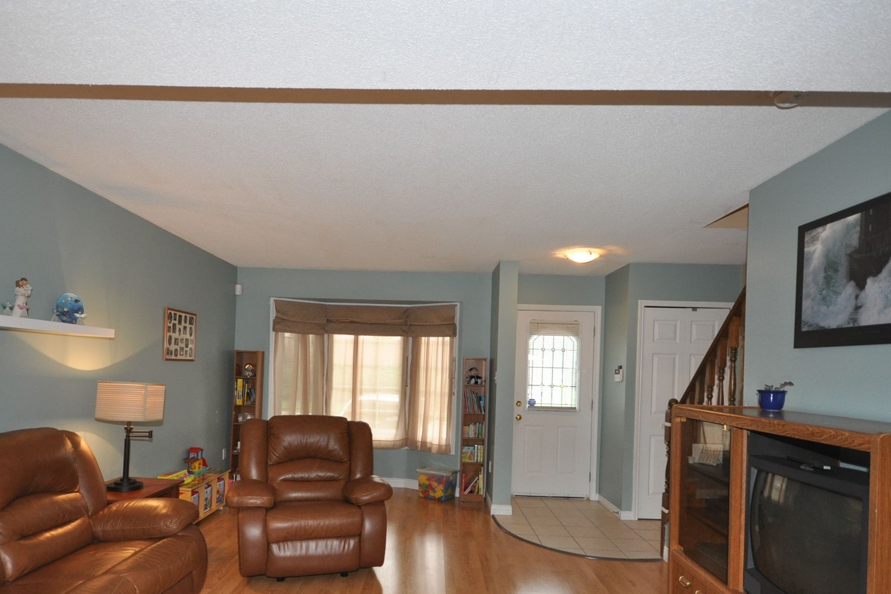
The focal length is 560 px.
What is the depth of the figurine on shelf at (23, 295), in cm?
292.8
